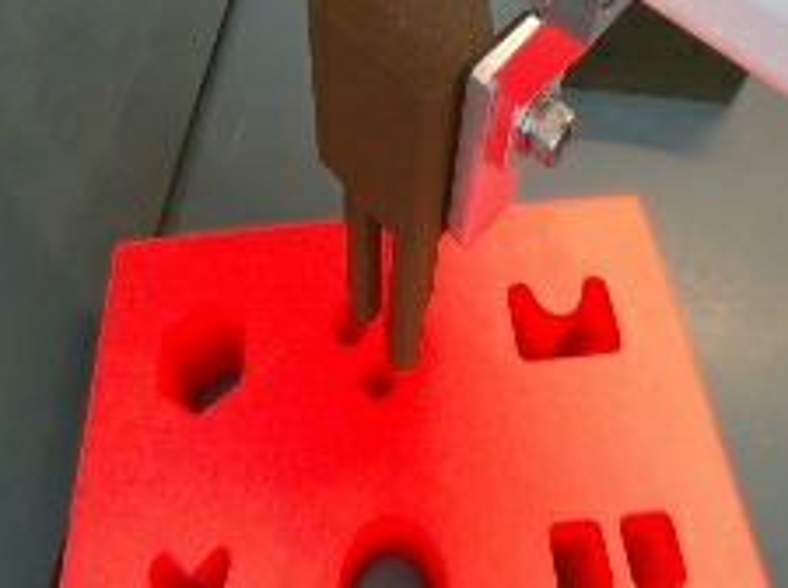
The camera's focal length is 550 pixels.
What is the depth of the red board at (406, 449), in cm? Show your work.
True size ≈ 22.9 cm
Edge pixels: (85, 449), (723, 449)
Apparent size = 723 − 85 = 638 px
Distance from the camera = focal length × true size ÷ apparent size = 550 × 22.9 ÷ 638 = 19.7 cm
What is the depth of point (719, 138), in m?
0.324
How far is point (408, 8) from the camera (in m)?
0.120
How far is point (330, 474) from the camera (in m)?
0.192
